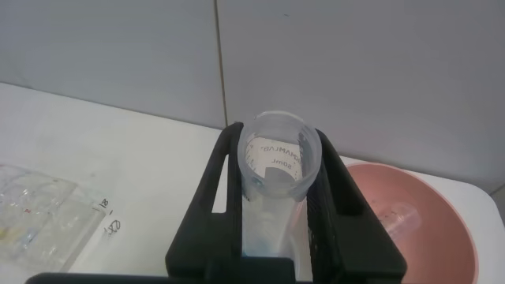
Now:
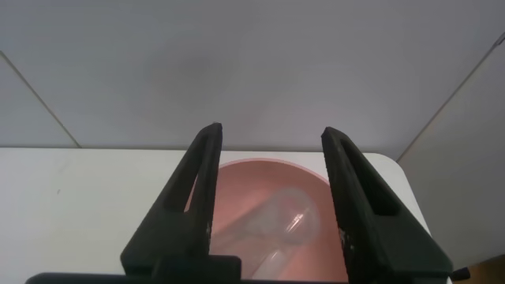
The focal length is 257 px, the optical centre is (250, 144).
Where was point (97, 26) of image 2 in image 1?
[290, 57]
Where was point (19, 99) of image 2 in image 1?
[209, 92]
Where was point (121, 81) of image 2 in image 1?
[284, 92]
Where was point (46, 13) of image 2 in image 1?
[263, 45]
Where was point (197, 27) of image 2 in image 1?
[357, 66]
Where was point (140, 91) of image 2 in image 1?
[294, 100]
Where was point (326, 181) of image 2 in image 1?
[431, 190]
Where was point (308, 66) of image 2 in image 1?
[429, 104]
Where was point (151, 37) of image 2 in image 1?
[322, 68]
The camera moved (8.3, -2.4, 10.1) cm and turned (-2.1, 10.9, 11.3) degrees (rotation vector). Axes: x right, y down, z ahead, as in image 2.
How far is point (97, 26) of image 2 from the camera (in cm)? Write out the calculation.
Match in image 1: (290, 57)
Lens distortion: small
Without the rotation = (290, 57) rotated by (2.1, -10.9, -11.3) degrees = (222, 45)
Parallax in x = 222 - 97 = 125 px
Pixels from centre = 222 - 250 = -28 px
Depth = (focal length * move right - pixels from centre * move ahead) / parallax = (257 * 8.3 - (-28) * 10.1) / 125 = (2133.1 - (-282.8)) / 125 = 2415.9 / 125 = 19.3 cm
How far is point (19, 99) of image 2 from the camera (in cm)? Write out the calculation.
Match in image 1: (209, 92)
Lens distortion: small
Without the rotation = (209, 92) rotated by (2.1, -10.9, -11.3) degrees = (145, 94)
Parallax in x = 145 - 19 = 126 px
Pixels from centre = 145 - 250 = -105 px
Depth = (focal length * move right - pixels from centre * move ahead) / parallax = (257 * 8.3 - (-105) * 10.1) / 126 = (2133.1 - (-1060.5)) / 126 = 3193.6 / 126 = 25.3 cm
